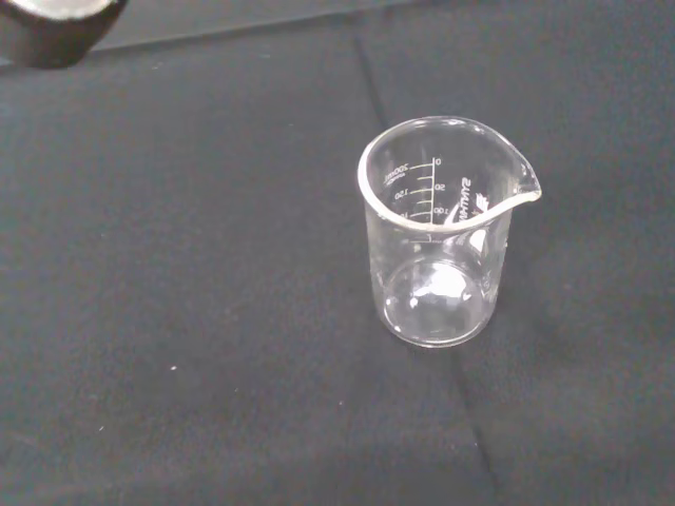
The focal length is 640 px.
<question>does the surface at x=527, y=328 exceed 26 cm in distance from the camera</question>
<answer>Yes</answer>
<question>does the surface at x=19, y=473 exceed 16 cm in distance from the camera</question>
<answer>Yes</answer>
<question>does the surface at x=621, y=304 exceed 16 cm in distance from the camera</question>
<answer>Yes</answer>
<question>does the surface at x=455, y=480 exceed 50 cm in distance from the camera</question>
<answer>No</answer>
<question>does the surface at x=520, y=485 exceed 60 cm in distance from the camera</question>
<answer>No</answer>
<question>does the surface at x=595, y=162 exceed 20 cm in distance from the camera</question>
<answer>Yes</answer>
